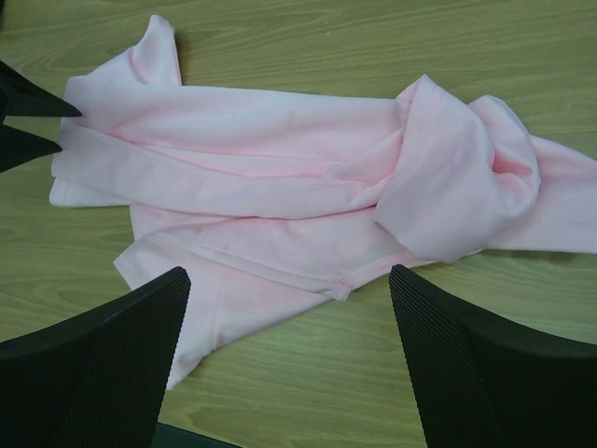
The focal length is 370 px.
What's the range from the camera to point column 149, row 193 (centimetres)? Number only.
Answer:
37.0
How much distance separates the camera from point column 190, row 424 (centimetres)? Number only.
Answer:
35.1
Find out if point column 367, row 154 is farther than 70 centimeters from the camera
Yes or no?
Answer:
No
